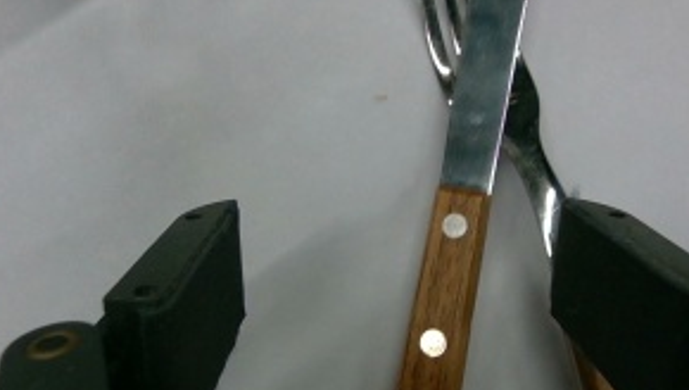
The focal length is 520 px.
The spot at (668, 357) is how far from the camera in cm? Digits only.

6.8

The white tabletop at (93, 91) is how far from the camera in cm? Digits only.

13.9

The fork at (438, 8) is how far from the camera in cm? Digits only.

14.1

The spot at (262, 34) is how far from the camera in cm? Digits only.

14.2

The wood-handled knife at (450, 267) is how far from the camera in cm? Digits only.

12.0

